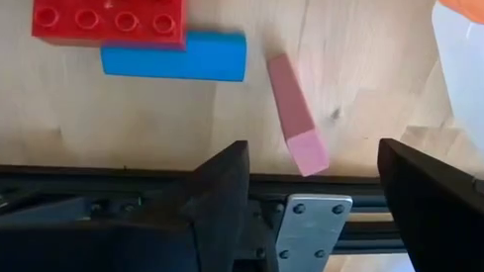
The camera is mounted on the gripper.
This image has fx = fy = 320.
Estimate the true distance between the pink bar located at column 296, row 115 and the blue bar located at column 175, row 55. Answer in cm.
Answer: Somewhere around 7.6 cm.
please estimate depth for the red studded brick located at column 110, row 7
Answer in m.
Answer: It's about 0.143 m away.
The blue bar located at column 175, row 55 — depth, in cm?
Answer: Maybe 17.1 cm.
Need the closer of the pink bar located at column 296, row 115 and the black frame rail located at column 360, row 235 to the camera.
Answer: The pink bar.
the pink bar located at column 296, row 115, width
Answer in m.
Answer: 0.014 m wide.
